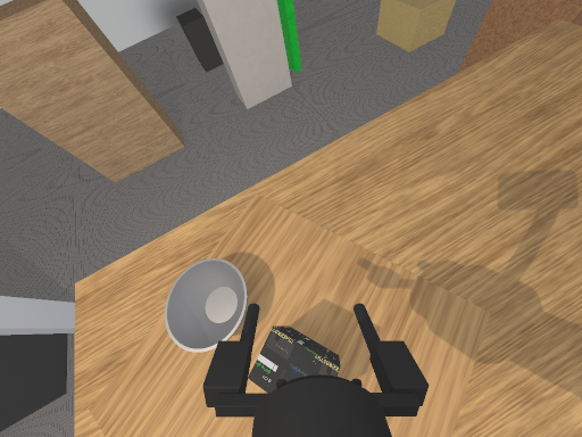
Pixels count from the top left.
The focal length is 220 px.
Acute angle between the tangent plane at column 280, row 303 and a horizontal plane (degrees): 0
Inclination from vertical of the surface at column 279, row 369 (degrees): 90
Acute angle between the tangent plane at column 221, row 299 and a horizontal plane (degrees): 0
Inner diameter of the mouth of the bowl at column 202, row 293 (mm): 115
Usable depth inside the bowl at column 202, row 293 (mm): 49
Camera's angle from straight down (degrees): 28
